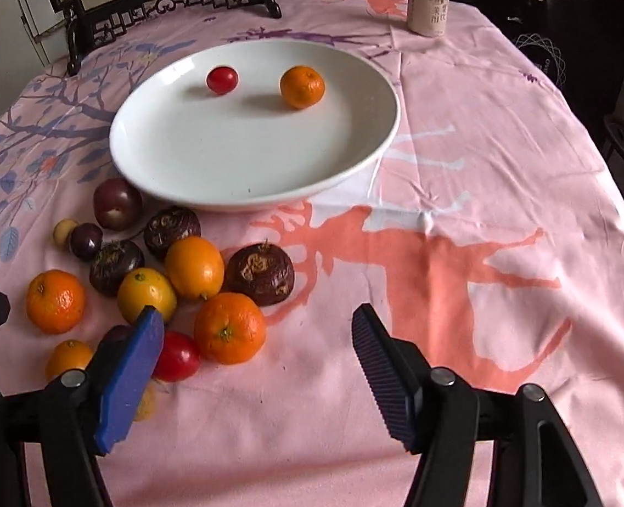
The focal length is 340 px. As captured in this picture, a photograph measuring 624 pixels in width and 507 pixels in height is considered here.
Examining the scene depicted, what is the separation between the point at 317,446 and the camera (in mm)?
154

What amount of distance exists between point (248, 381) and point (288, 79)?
243 millimetres

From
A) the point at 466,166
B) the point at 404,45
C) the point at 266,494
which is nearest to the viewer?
the point at 266,494

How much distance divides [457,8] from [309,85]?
527 millimetres

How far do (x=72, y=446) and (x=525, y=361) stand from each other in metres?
0.220

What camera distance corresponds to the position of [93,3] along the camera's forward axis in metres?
0.918

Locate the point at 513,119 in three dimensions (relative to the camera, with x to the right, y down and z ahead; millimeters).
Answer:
(223, -134, 296)

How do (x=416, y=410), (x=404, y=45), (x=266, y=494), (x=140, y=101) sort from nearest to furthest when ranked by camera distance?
(x=416, y=410) → (x=266, y=494) → (x=140, y=101) → (x=404, y=45)

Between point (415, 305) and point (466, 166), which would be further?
point (466, 166)

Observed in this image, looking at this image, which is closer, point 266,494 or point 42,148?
point 266,494

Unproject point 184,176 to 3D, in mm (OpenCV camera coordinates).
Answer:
(-100, -60, 248)

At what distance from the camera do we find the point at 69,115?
33.1 centimetres

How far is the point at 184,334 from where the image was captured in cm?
16.9

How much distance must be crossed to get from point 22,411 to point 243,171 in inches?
8.82

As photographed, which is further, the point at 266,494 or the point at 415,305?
the point at 415,305

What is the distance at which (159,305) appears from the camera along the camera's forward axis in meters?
0.172

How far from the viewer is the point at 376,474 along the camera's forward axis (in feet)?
0.457

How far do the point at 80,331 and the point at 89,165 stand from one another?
6.93 inches

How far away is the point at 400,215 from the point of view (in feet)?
0.763

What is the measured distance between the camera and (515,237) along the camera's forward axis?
0.721 ft

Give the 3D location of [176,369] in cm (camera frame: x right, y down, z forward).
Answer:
(-6.8, 6.2, 15.9)

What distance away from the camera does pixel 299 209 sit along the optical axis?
23.7cm

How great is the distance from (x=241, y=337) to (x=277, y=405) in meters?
0.043
